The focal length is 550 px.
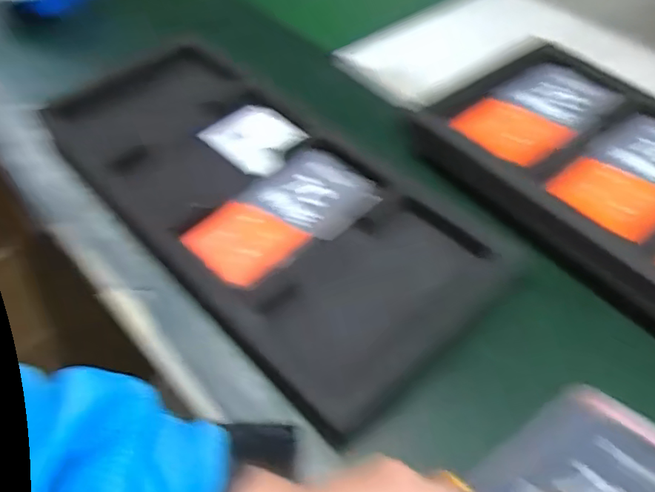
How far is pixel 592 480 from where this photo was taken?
0.259m

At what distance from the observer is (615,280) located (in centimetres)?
44.8

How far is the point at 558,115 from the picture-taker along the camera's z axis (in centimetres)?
57.7

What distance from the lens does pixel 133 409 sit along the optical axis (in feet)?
1.116

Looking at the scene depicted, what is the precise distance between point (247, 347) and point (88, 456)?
0.468 ft

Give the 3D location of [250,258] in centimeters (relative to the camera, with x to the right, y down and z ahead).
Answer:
(-6.7, 1.1, 48.2)

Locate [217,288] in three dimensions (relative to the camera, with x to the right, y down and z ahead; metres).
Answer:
(-0.092, 0.036, 0.462)

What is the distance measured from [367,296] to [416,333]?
2.16 inches

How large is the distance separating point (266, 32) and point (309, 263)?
1.409 ft

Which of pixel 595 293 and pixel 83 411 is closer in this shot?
pixel 83 411

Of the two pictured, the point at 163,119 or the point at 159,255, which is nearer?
the point at 159,255

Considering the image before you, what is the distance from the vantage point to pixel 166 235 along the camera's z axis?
1.619 feet

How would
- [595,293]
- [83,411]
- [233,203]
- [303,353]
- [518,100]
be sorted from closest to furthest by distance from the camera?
1. [83,411]
2. [303,353]
3. [595,293]
4. [233,203]
5. [518,100]

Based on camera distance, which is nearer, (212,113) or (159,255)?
(159,255)

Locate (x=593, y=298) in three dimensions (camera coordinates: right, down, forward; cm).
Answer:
(22.2, 4.4, 46.3)

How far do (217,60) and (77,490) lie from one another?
19.80 inches

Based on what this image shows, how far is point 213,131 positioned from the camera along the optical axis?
595 millimetres

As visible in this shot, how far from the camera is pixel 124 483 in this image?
31.3cm

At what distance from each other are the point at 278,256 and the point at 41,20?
576 millimetres

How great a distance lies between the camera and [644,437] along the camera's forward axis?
0.240 meters

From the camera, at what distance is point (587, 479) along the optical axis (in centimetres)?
26.1

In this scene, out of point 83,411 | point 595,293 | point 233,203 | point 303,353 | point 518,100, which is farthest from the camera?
point 518,100

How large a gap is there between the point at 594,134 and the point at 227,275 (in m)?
0.380
